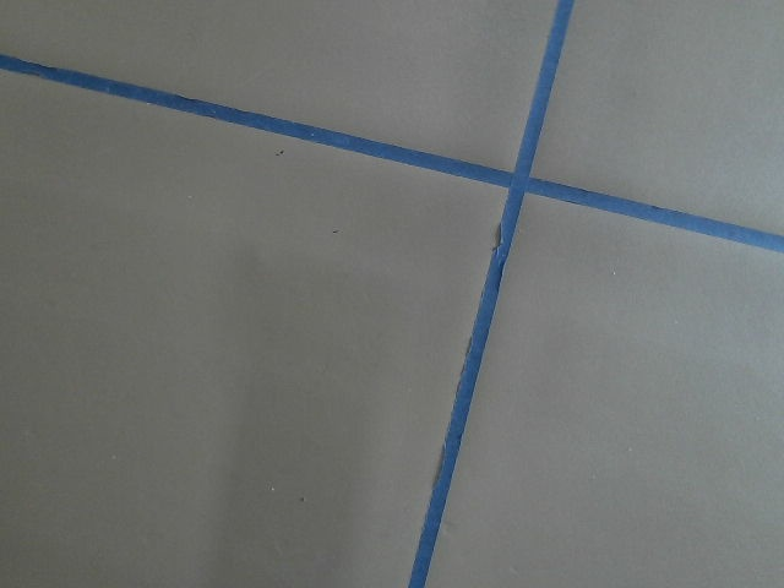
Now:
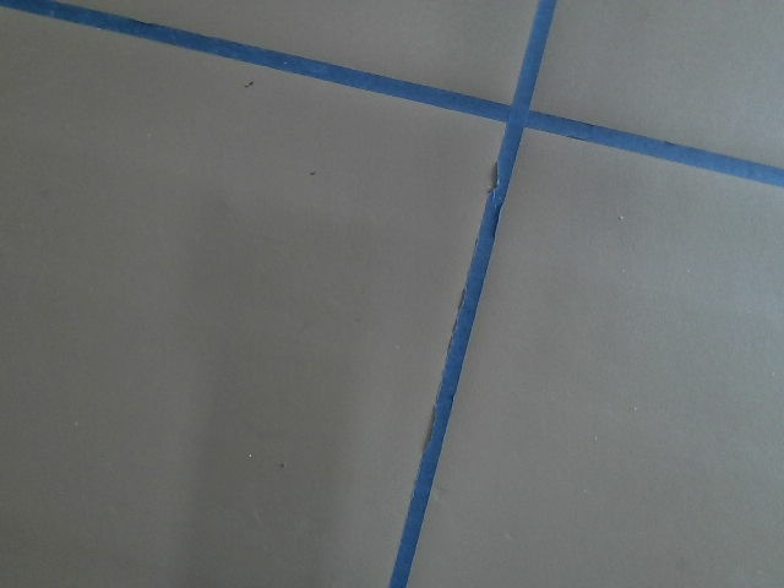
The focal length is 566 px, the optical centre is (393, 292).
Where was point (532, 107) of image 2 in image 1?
[532, 174]
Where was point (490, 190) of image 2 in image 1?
[494, 248]
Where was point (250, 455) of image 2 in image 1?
[272, 489]
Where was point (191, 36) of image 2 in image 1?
[229, 110]
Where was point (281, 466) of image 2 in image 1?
[300, 499]
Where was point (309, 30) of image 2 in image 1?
[333, 106]
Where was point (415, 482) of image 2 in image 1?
[425, 516]
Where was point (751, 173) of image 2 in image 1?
[731, 234]
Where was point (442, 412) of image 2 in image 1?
[451, 451]
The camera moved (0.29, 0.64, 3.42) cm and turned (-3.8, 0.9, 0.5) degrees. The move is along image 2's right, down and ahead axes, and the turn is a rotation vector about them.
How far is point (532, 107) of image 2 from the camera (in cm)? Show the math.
Same point in image 1: (532, 174)
Lens distortion: small
Corrected for the turn = (532, 174) rotated by (3.8, -0.9, -0.5) degrees = (524, 134)
Shift in y = 134 - 107 = 27 px
Pixels from centre = 134 - 292 = -158 px
Depth = (focal length · move down - pixels from centre · move ahead) / shift = (566 · 0.64 - (-158) · 3.42) / 27 = (362.24 - (-540.36)) / 27 = 902.6 / 27 = 33.4 cm
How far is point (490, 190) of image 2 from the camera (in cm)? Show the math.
Same point in image 1: (494, 248)
Lens distortion: small
Corrected for the turn = (494, 248) rotated by (3.8, -0.9, -0.5) degrees = (485, 209)
Shift in y = 209 - 190 = 19 px
Pixels from centre = 209 - 292 = -83 px
Depth = (focal length · move down - pixels from centre · move ahead) / shift = (566 · 0.64 - (-83) · 3.42) / 19 = (362.24 - (-283.86)) / 19 = 646.1 / 19 = 34.0 cm
